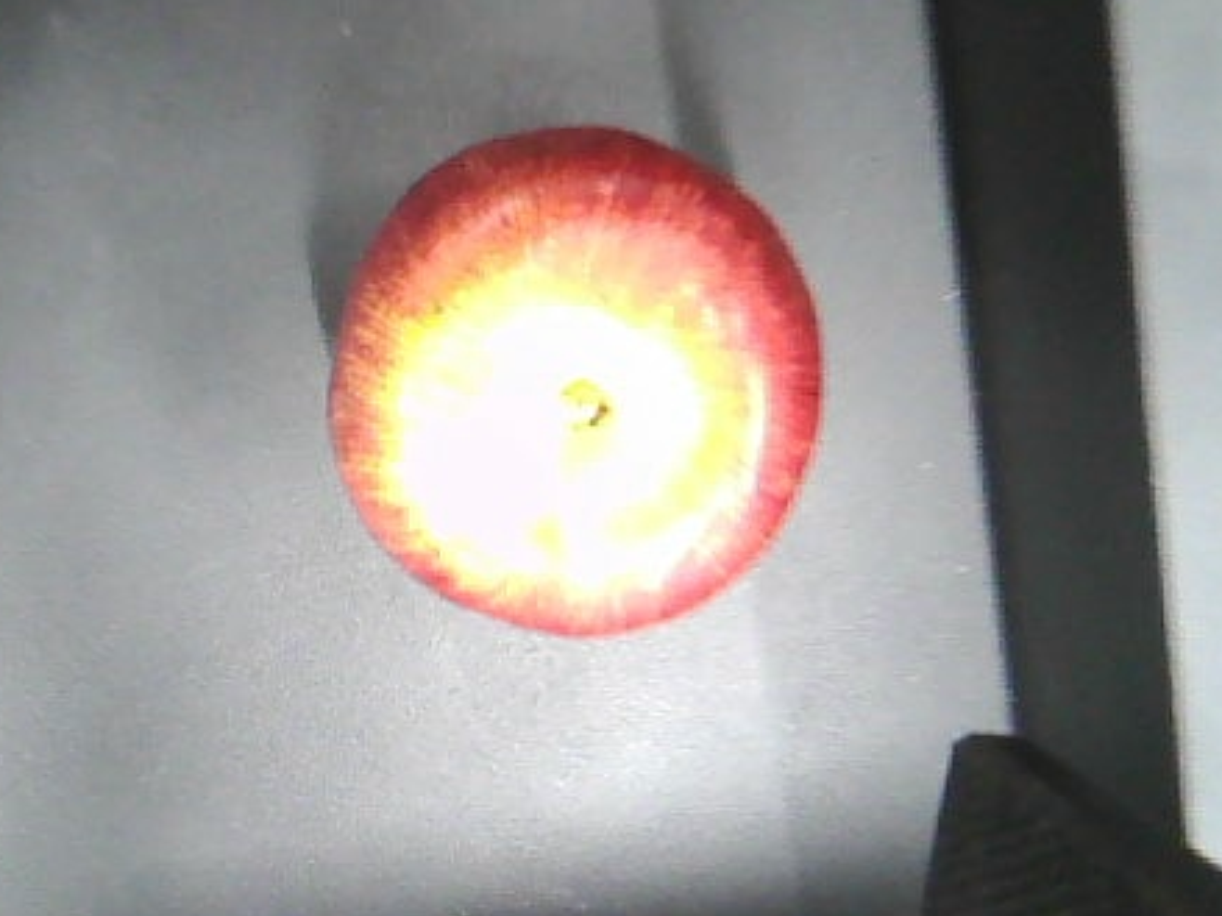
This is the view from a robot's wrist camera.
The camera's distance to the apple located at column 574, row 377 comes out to 18.6 cm.
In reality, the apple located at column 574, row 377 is 6.8 cm wide.
